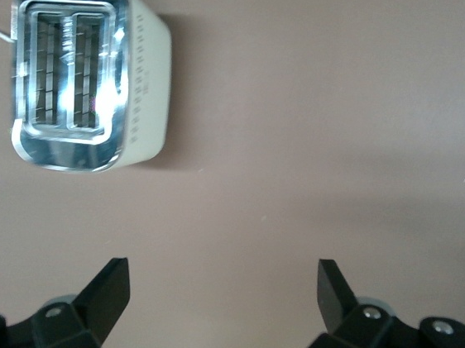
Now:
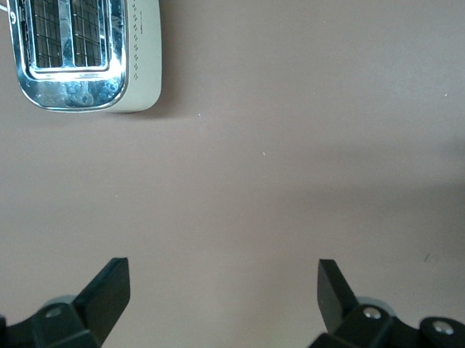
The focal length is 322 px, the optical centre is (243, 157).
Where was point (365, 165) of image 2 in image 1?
[371, 241]
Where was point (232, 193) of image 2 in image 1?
[228, 253]
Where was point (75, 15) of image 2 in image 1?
[79, 73]
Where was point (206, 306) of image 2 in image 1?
out of view
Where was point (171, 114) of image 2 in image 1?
[173, 166]
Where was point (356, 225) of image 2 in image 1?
hidden
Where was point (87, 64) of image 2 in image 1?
[86, 122]
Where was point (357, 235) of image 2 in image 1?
hidden
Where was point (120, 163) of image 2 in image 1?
[116, 209]
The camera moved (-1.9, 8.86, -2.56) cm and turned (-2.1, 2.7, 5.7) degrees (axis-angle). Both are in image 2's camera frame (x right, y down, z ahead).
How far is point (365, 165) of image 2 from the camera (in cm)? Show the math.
Match in image 1: (371, 241)
Lens distortion: small
Corrected for the turn = (371, 241) rotated by (2.1, -2.7, -5.7) degrees = (360, 215)
Parallax in y = 215 - 165 = 50 px
Pixels from centre = 215 - 157 = 58 px
Depth = (focal length × move down - pixels from centre × move ahead) / parallax = (322 × 8.86 - 58 × (-2.56)) / 50 = (2852.92 - (-148.48)) / 50 = 3001.4 / 50 = 60.0 cm
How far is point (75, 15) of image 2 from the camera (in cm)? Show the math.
Match in image 1: (79, 73)
Lens distortion: small
Corrected for the turn = (79, 73) rotated by (2.1, -2.7, -5.7) degrees = (49, 76)
Parallax in y = 76 - 15 = 61 px
Pixels from centre = 76 - 157 = -81 px
Depth = (focal length × move down - pixels from centre × move ahead) / parallax = (322 × 8.86 - (-81) × (-2.56)) / 61 = (2852.92 - 207.36) / 61 = 2645.56 / 61 = 43.4 cm
